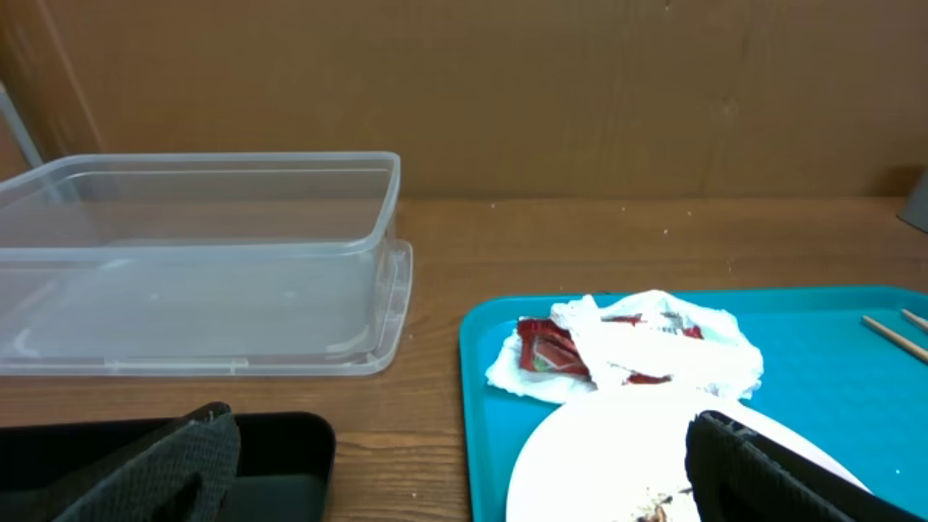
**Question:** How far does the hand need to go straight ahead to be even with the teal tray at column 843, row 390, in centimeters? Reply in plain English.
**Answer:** The forward offset of the teal tray at column 843, row 390 from the gripper's fingertips along the gripper's pointing direction is 18.0 cm.

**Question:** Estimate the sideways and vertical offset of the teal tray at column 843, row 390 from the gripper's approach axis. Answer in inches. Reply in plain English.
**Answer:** The sideways and vertical offset from the gripper's axis to the teal tray at column 843, row 390 is 10.3 in to the right and 5.9 in down.

